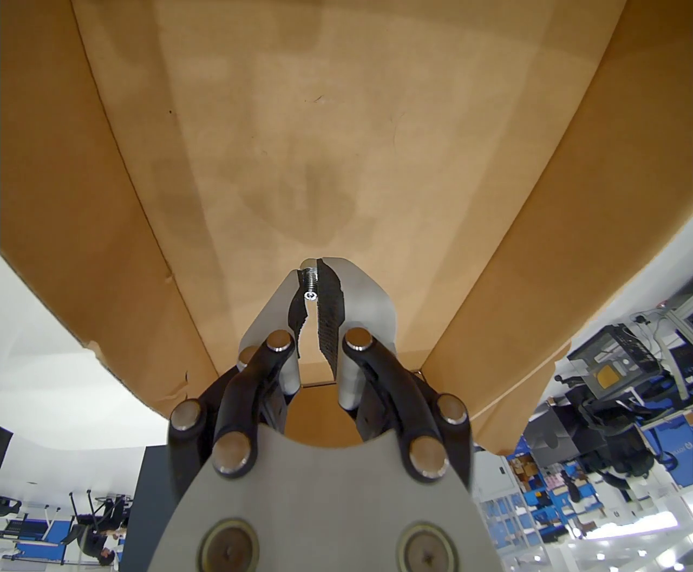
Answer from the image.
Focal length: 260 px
Q: Verify: the spot at pixel (193,384) has smaller depth from the camera than the spot at pixel (588,518).
A: yes
Q: I'm wondering how far the spot at pixel (53,170) is from the spot at pixel (193,384). In centimeters, please.
A: 13.8
Q: How much distance separates the camera from the spot at pixel (354,120) in centimeters?
A: 10.6
Q: The spot at pixel (283,186) is how far from the spot at pixel (527,495) in centimeters?
A: 603.1
